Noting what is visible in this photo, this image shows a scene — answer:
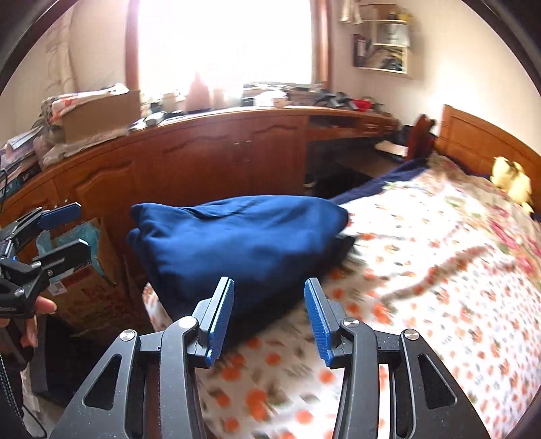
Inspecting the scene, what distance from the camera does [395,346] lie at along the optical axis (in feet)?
0.207

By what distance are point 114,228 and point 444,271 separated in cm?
105.4

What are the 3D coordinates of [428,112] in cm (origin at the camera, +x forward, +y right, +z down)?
(112.3, 125.1, -93.9)

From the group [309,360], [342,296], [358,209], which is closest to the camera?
[309,360]

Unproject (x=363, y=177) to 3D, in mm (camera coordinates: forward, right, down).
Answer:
(1054, 504, -288)

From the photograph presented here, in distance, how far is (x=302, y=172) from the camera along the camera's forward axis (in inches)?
44.09

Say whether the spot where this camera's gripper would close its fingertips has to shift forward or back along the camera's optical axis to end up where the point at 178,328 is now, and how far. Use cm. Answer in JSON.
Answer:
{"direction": "back", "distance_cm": 5.9}

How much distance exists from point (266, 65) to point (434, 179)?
4.283ft

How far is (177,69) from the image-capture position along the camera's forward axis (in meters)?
0.818

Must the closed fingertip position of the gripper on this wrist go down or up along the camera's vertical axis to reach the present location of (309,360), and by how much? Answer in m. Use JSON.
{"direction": "down", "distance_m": 0.147}

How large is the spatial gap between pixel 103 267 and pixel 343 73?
2174 millimetres

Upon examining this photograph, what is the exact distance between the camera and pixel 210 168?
79.1 cm

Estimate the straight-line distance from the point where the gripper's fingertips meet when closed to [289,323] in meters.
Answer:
0.200

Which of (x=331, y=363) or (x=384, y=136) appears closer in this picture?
(x=331, y=363)

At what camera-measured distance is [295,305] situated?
1.042 ft

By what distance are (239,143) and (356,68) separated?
4.655 ft

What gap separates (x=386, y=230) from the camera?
1.642 feet

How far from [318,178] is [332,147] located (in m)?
0.274

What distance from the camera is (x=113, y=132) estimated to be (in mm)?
472

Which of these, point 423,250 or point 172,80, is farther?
point 172,80

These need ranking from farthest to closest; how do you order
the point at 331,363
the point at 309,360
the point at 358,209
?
1. the point at 358,209
2. the point at 309,360
3. the point at 331,363

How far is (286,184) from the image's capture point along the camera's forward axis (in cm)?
109.4

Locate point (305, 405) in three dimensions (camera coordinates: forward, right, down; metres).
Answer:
(0.193, 0.042, 0.223)

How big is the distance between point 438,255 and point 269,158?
80.0 centimetres

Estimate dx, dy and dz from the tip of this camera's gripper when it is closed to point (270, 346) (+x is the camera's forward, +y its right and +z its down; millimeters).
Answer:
(138, -4, 130)

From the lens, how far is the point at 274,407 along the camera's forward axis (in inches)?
7.50
